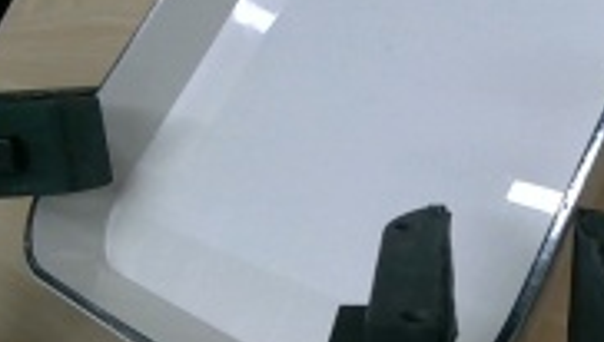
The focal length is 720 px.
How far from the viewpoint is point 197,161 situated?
0.226 m

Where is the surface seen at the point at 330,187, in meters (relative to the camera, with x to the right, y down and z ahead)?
(0.008, 0.004, 0.189)

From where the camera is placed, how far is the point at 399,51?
0.633 ft

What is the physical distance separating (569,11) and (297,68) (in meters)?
0.085

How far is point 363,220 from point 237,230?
42 millimetres

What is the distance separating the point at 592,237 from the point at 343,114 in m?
0.120

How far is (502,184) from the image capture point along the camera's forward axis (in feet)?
0.479

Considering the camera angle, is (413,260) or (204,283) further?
(204,283)

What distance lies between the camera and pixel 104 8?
0.384 m

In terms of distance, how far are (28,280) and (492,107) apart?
22.8 cm

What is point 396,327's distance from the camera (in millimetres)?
69

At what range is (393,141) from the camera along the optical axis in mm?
180

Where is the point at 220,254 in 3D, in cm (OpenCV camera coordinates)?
(-2.1, 2.3, 20.4)

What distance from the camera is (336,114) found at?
19.8cm

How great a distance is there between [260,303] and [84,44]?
23.5cm

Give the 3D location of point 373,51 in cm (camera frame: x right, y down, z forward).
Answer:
(2.0, -3.3, 20.1)

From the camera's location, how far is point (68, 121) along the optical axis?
19.5 cm

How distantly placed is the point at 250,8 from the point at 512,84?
107mm

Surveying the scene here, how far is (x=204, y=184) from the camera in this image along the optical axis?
22.0cm
